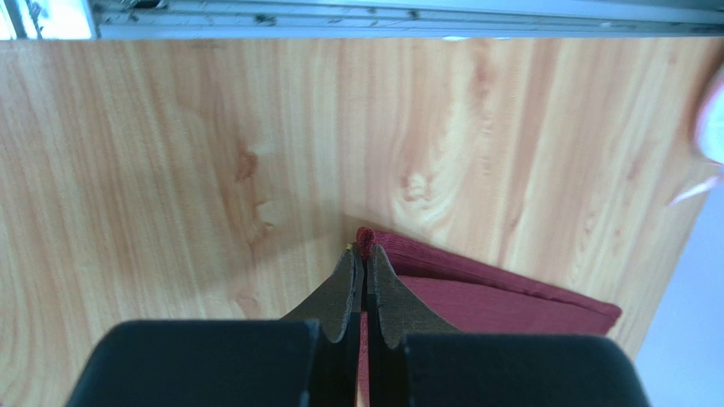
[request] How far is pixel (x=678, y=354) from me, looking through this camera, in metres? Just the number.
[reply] 0.573
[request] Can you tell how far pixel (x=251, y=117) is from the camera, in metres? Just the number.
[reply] 0.126
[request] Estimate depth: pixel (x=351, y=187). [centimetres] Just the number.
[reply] 16.0
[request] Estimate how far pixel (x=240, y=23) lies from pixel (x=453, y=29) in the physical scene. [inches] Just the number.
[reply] 3.7
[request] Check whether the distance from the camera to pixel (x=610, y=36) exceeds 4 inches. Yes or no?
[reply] yes
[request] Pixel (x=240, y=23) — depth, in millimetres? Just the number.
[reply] 115
